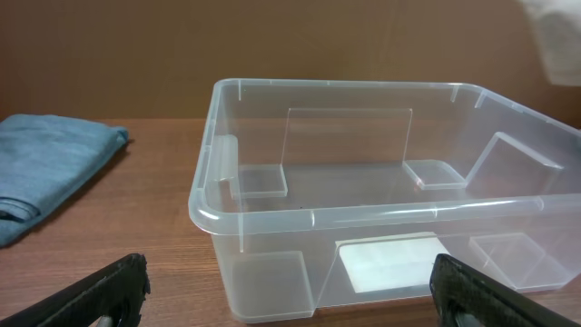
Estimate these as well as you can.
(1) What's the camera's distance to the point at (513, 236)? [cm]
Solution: 22.6 cm.
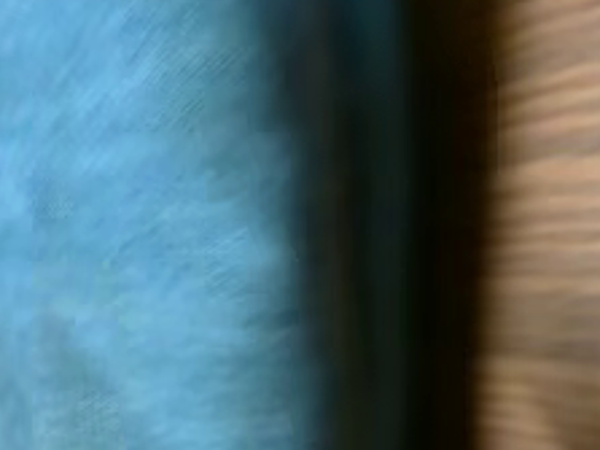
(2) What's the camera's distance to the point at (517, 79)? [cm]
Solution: 12.5 cm.
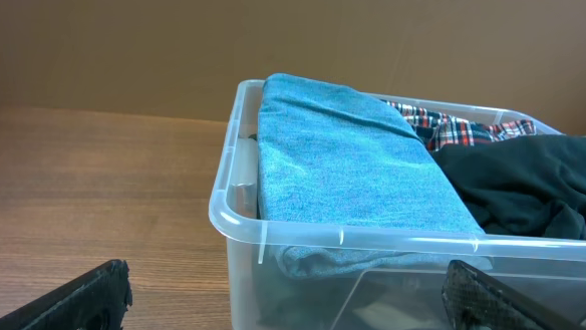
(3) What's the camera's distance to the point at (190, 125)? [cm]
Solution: 57.8 cm.
